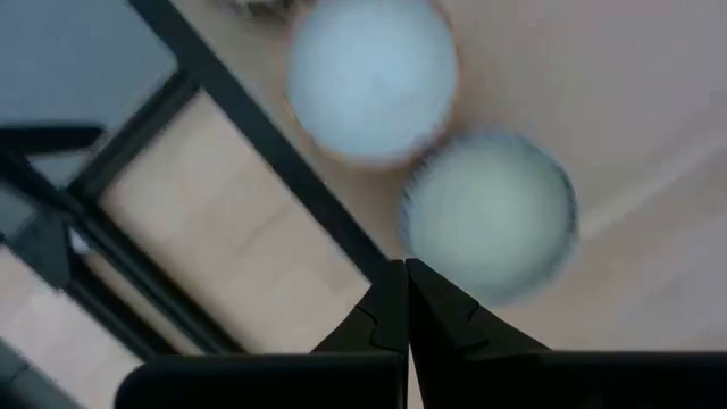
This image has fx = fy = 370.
Operator: Okay, pixel (300, 69) versus pixel (269, 231): which one's closer to the camera?
Robot: Pixel (300, 69).
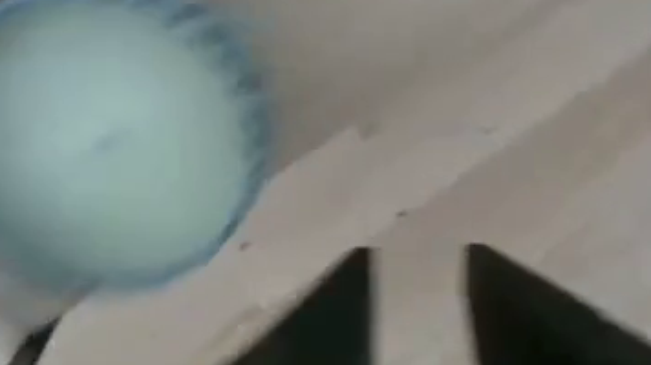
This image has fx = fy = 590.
Operator: Okay, pixel (134, 17) versus pixel (611, 283): which one's closer to the camera?
Robot: Pixel (134, 17).
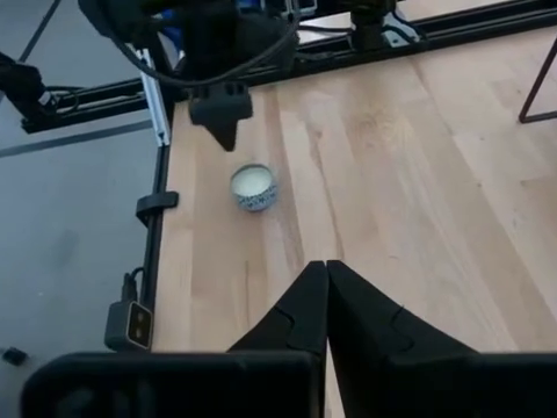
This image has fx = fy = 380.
Operator: Okay, pixel (87, 336) versus pixel (161, 41): which one's closer to the camera?
Robot: Pixel (161, 41).
